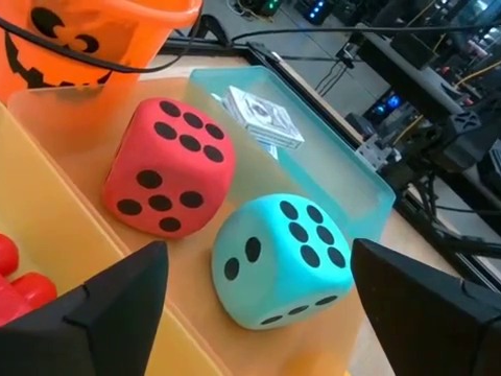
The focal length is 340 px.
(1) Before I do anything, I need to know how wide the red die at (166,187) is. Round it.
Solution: 8 centimetres
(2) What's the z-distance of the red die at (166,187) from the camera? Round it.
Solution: 23 centimetres
